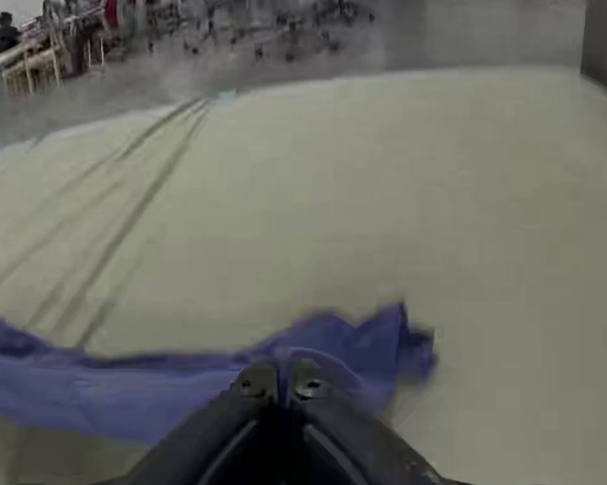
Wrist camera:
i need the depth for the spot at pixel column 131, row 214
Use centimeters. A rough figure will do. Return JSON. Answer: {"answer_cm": 59}
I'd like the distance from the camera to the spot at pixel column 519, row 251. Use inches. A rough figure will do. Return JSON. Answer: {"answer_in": 17}
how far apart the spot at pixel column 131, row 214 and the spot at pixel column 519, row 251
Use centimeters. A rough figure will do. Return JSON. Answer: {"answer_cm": 60}
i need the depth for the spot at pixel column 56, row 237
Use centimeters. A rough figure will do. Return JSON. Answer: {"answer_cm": 58}
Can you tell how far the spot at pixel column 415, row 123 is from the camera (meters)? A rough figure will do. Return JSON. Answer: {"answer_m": 0.66}
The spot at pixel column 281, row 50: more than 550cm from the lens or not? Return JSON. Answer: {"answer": false}
